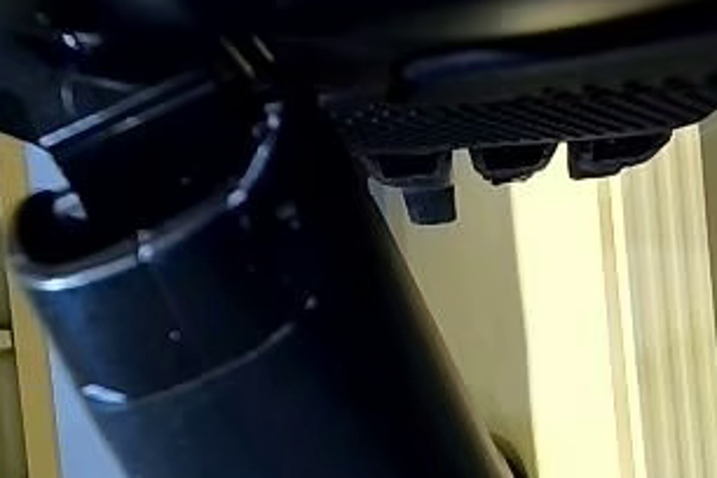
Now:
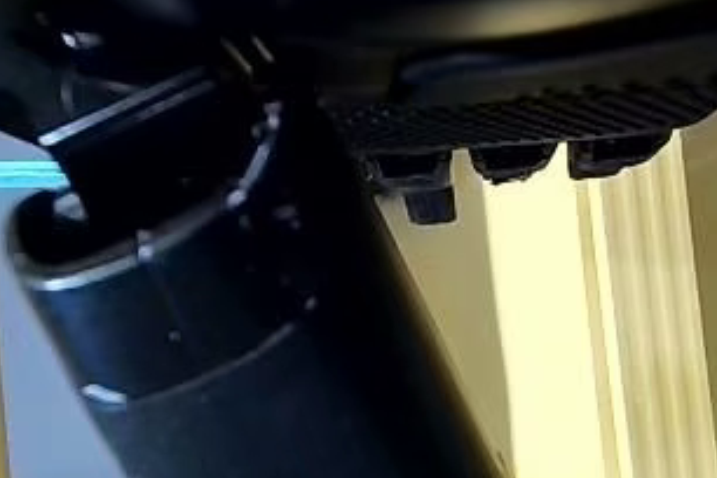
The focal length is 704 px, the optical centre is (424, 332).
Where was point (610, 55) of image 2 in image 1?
on the gripper
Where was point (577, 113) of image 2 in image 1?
on the gripper
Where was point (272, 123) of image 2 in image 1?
on the gripper
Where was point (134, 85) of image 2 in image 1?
on the gripper
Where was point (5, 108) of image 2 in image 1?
on the gripper
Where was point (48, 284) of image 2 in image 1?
on the gripper
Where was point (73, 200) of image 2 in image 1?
on the gripper
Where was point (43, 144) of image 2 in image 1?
on the gripper
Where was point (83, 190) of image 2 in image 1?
on the gripper
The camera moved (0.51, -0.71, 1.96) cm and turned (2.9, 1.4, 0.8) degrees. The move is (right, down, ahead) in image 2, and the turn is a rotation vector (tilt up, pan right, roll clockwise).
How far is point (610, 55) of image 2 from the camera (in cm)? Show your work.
Same point in image 1: it moves with the camera, so can't triangulate
Estimated depth ≈ 6.0 cm
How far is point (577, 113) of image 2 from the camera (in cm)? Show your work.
Same point in image 1: it moves with the camera, so can't triangulate
Estimated depth ≈ 7.8 cm
